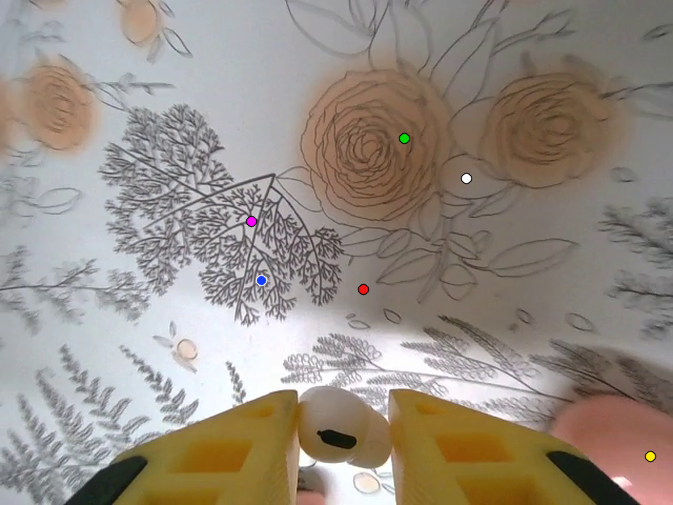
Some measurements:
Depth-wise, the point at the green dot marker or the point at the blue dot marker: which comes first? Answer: point at the green dot marker
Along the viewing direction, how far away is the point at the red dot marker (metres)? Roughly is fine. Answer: 0.12
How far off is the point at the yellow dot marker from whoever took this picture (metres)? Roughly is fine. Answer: 0.09
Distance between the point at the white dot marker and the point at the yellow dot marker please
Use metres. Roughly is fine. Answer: 0.07
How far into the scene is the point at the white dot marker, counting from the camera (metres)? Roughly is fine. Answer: 0.10
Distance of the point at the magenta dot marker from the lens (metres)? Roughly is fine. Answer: 0.12
